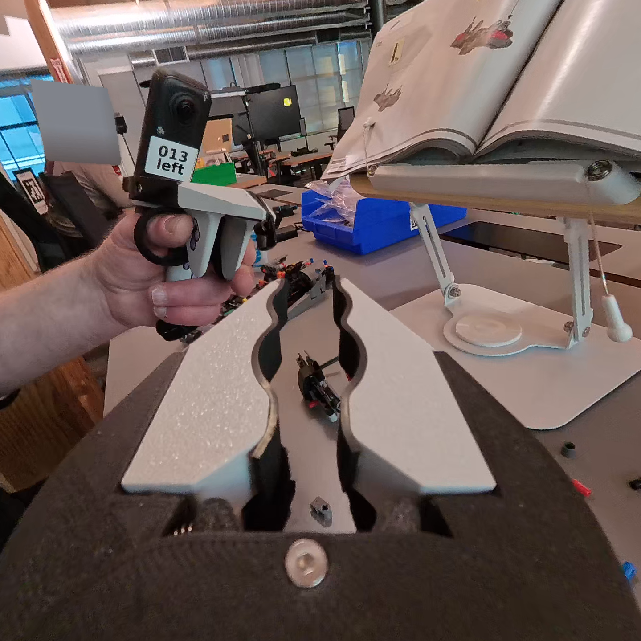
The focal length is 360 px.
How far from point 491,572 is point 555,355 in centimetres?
34.3

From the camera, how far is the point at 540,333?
1.187 feet

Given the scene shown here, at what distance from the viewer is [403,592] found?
4.8cm

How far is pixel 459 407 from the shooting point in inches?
3.12

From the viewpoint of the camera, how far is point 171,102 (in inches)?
10.72

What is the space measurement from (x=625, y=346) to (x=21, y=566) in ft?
1.383

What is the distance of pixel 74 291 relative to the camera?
0.284m

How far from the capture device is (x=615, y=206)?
0.683 feet

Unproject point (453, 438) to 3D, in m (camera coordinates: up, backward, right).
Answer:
(-0.024, -0.073, 0.026)

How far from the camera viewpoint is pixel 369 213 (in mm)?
620

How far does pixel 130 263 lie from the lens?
0.265m

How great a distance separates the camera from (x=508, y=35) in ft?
0.829

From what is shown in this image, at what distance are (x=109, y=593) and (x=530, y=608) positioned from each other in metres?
0.054

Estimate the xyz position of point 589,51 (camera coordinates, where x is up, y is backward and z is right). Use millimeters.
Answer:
(155, -209, 154)

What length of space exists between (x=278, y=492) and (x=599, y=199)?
0.906ft

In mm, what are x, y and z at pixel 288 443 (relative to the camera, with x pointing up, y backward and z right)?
(-103, -301, -28)

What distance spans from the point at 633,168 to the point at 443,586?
0.801 ft

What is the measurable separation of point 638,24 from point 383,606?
0.974 feet
